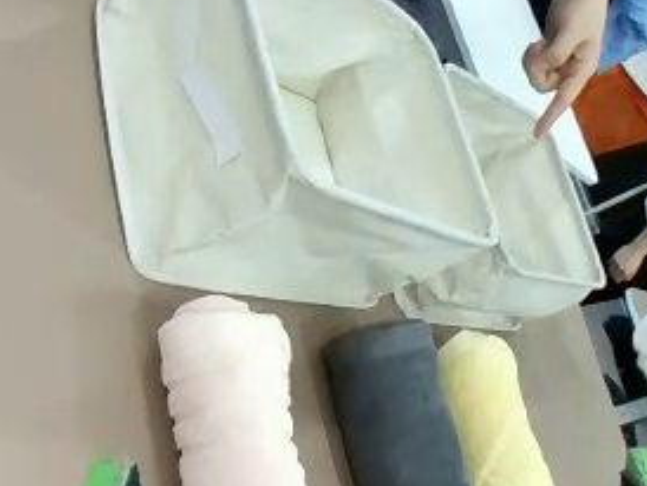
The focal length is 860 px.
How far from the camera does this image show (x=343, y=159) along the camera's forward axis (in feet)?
2.50

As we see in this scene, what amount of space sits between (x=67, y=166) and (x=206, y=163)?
0.283 feet

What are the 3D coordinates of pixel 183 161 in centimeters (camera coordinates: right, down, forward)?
(-8.8, -5.0, 52.7)

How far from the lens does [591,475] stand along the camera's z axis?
1016mm

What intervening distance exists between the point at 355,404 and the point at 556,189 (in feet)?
1.61

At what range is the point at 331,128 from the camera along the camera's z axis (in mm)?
771

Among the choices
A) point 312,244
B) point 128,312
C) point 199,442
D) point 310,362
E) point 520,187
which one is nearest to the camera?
point 199,442

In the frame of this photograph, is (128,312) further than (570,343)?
No

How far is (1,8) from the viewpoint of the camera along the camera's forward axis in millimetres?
508

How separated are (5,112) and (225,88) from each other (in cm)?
13.3

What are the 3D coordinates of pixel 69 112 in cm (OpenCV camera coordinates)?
(-16.2, -8.3, 52.7)

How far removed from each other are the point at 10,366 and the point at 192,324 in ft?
0.35

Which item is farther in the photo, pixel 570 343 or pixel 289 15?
pixel 570 343

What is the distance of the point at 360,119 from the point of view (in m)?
0.76

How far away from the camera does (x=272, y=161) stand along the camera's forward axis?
1.563 feet

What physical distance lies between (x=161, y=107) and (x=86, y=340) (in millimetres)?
162

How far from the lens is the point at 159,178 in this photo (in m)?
0.53

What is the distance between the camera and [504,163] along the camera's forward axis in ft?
3.32

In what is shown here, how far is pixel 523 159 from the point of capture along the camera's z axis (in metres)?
1.00

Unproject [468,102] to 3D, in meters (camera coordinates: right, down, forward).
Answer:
(0.153, -0.149, 0.889)

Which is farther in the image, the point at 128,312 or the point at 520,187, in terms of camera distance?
the point at 520,187

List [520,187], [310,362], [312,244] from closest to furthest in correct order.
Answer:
[312,244], [310,362], [520,187]

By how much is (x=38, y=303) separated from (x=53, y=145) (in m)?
0.11
